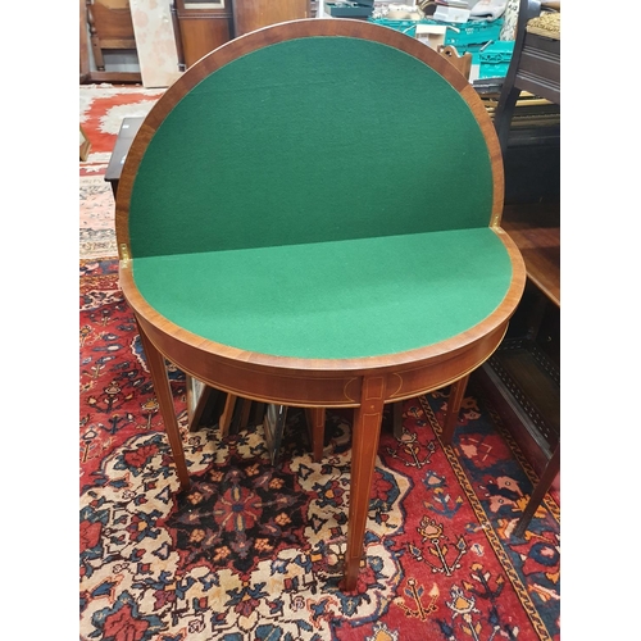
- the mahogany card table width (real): 80 cm
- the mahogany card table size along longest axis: 118 cm
